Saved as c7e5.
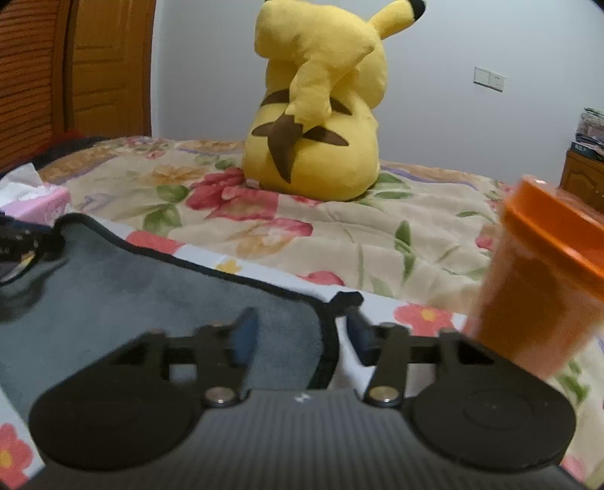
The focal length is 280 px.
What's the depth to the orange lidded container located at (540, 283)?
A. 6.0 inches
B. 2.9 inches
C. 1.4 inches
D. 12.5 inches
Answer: B.
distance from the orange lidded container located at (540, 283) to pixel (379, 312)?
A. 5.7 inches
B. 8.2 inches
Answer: A.
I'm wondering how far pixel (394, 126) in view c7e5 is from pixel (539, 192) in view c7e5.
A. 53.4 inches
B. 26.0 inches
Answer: A.
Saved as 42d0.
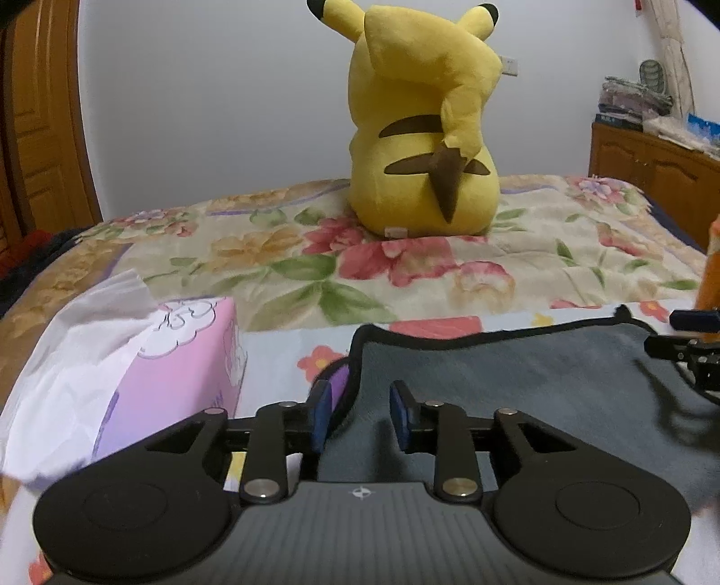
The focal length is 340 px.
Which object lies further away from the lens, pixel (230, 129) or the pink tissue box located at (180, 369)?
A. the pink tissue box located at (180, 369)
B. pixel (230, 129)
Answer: B.
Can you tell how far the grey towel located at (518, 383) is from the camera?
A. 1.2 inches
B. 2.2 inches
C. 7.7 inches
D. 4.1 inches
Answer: C.
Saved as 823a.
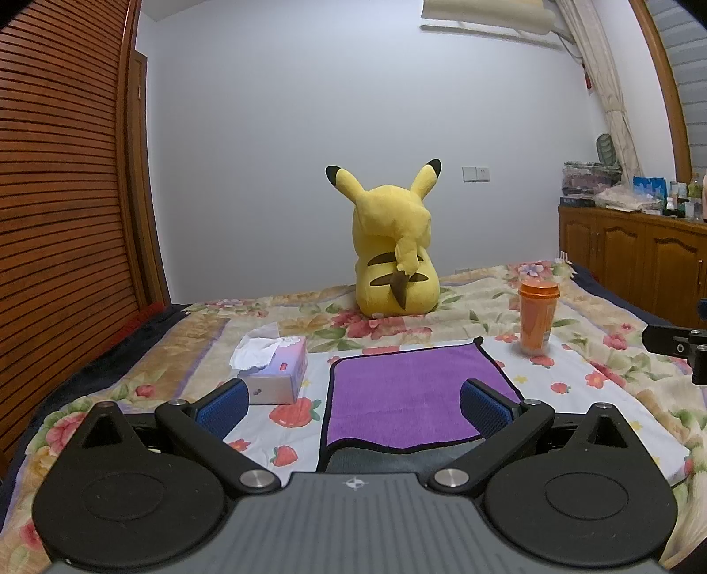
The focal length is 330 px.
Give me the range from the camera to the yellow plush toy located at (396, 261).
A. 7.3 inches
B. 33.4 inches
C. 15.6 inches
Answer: B.
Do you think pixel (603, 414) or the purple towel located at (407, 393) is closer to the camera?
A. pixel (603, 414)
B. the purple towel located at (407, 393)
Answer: A.
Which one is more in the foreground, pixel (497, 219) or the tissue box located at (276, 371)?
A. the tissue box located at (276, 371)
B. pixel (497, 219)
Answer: A.
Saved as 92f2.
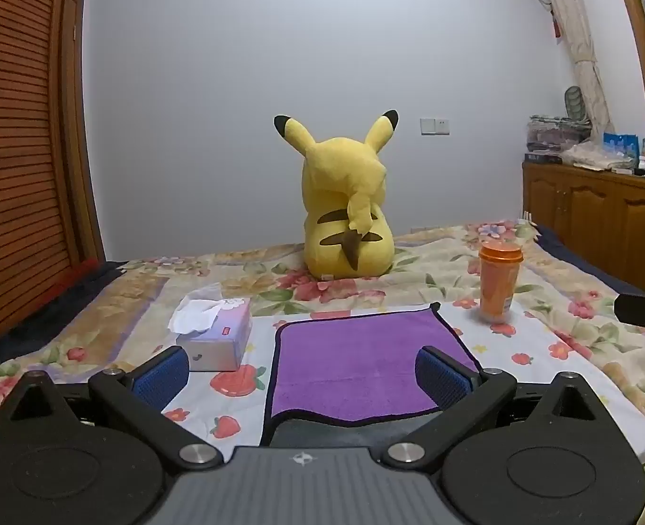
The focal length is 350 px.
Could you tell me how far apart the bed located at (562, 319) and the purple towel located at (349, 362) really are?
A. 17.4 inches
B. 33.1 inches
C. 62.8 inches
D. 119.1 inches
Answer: A.
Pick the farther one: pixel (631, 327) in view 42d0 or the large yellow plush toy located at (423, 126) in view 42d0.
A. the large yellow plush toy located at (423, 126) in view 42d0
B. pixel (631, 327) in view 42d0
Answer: A.
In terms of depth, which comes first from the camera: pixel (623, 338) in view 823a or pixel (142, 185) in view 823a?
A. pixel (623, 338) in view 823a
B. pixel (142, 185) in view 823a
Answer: A.
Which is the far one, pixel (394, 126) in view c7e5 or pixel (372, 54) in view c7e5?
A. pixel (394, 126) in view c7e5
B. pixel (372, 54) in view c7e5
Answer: A.
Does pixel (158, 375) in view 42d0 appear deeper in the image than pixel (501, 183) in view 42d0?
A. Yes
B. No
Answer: B.
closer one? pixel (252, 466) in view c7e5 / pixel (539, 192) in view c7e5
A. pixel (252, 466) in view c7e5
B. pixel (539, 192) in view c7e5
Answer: A.
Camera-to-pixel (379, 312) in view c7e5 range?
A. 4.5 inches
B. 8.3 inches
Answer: B.
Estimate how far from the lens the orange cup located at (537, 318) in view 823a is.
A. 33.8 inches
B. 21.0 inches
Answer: B.
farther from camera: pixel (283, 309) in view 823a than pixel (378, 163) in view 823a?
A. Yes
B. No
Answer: B.
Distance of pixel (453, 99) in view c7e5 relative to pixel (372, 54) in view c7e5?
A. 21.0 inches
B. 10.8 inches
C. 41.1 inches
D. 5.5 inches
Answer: C.
